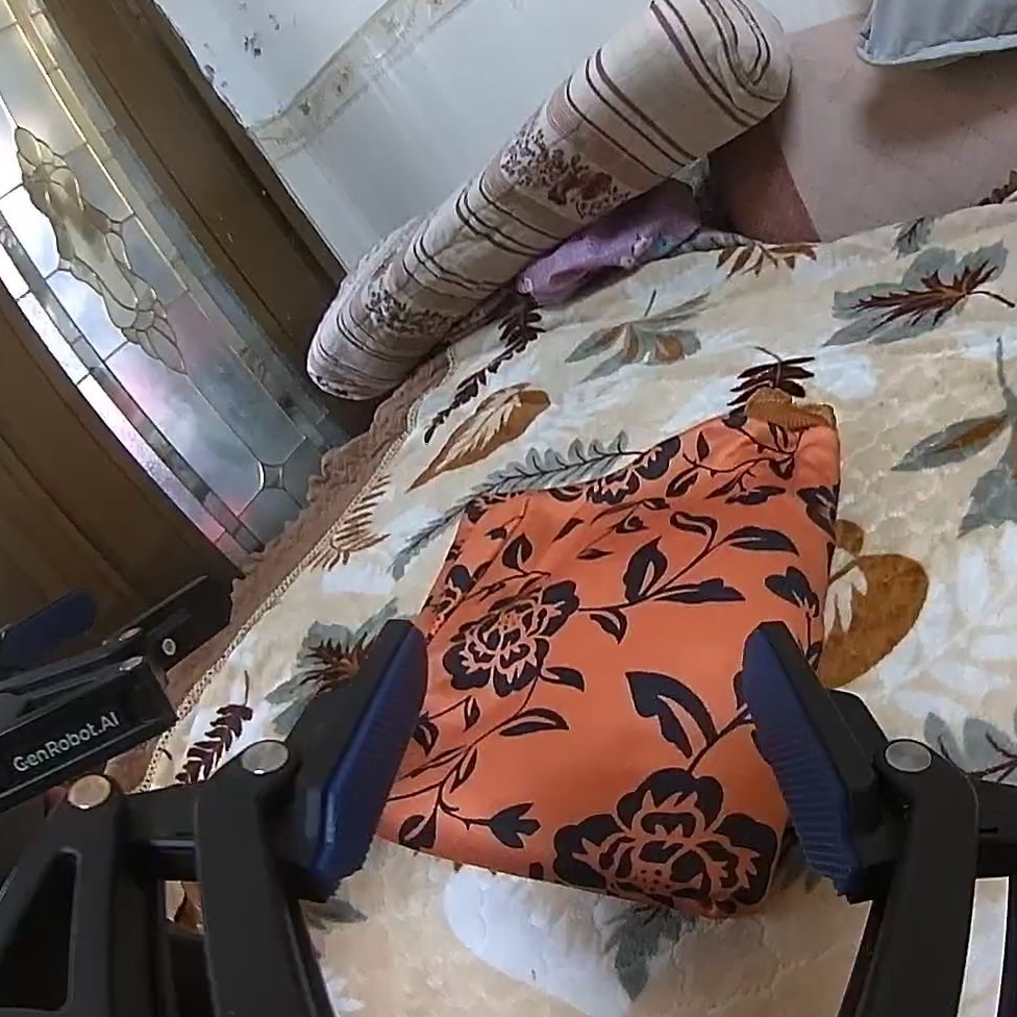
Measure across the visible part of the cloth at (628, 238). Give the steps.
Actual size ≈ 21.2 cm
Edge pixels: (528, 295), (694, 202)
Size in the image = √((694 − 528)² + (295 − 202)²) = 190 px
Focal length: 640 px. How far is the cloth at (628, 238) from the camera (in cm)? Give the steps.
Distance = focal length × actual size ÷ size in the image = 640 × 21.2 ÷ 190 = 71.4 cm
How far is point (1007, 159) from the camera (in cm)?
44.7
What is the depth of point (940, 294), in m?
0.429
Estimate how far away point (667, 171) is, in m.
0.579
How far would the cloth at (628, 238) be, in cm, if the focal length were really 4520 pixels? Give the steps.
Distance = focal length × actual size ÷ size in the image = 4520 × 21.2 ÷ 190 = 504.3 cm
